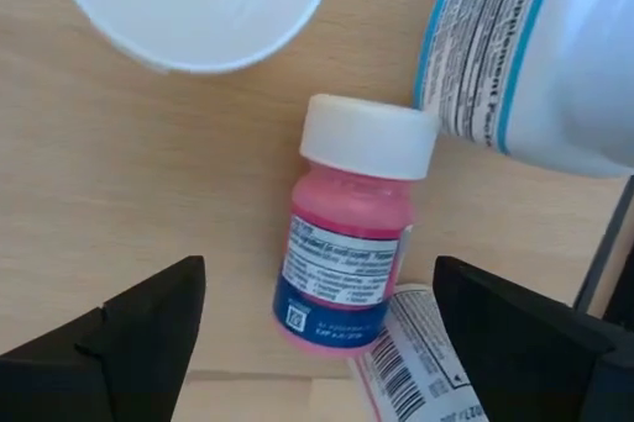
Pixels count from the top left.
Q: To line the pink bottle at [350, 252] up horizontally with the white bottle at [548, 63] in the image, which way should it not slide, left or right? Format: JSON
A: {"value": "left"}
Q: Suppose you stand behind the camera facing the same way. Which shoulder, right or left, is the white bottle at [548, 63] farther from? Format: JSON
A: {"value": "left"}
